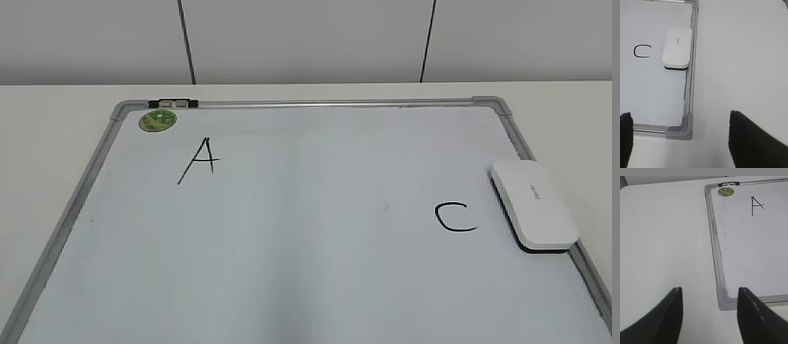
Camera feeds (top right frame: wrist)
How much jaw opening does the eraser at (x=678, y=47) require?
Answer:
6.1cm.
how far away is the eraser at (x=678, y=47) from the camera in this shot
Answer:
43.5cm.
